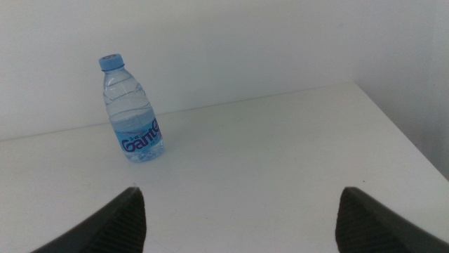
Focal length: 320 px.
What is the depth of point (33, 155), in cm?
60.1
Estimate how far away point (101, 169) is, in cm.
50.9
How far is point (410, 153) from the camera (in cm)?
40.5
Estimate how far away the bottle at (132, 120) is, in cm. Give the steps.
Actual span ≈ 16.9 cm
Endpoints: (105, 56), (150, 160)
Apparent span = √((150 - 105)² + (160 - 56)²) = 113 px
Distance = focal length × actual span / apparent span = 320 × 16.9 / 113 = 47.9 cm
